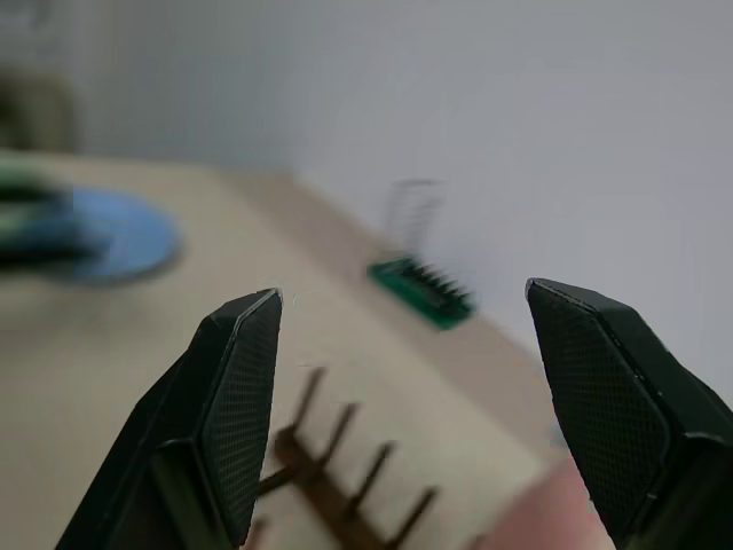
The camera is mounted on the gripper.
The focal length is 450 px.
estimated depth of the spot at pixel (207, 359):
7 centimeters
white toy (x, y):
No white toy in this image
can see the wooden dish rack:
Yes
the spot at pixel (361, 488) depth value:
29 centimeters
